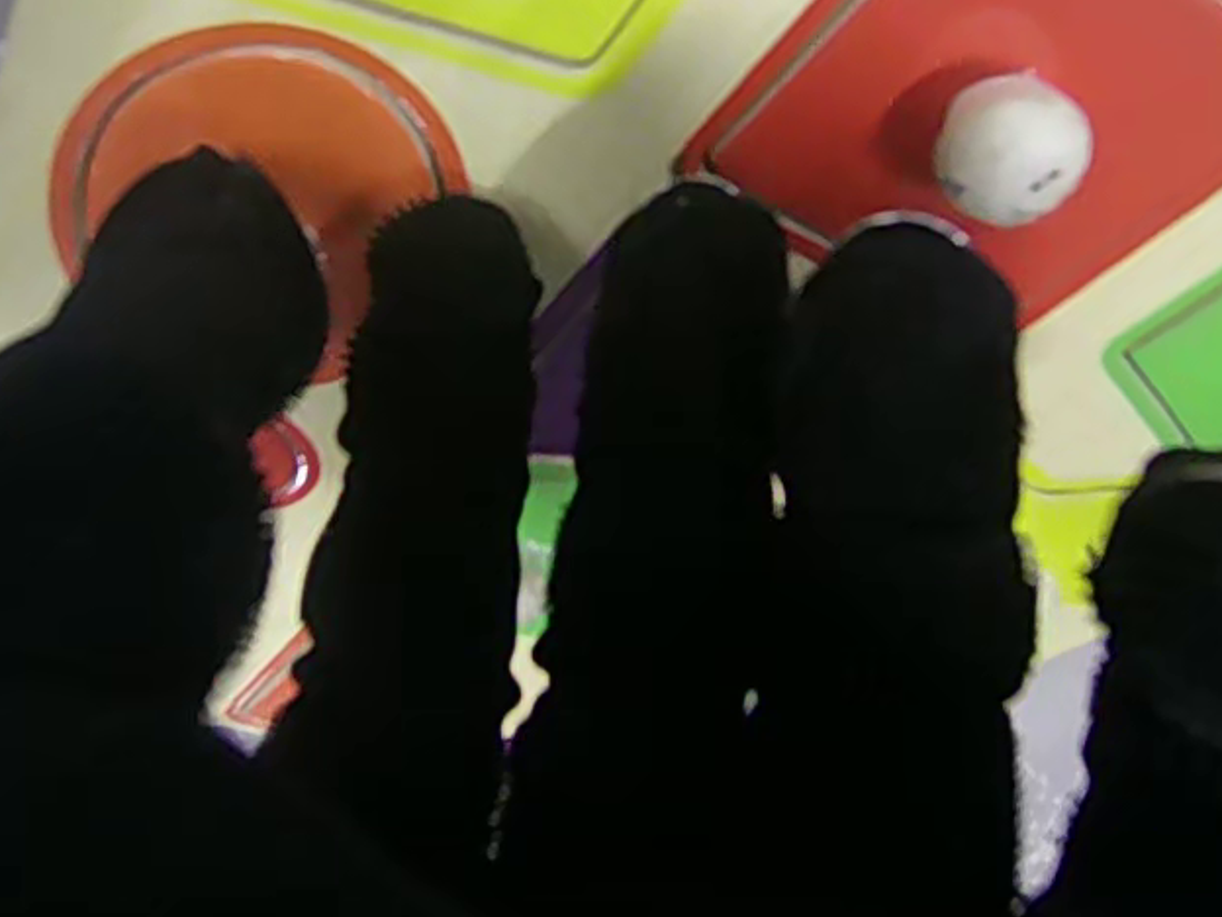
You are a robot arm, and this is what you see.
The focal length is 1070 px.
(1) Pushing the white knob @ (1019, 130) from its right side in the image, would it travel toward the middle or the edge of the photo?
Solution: the middle
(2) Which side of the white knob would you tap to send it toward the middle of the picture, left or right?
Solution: right
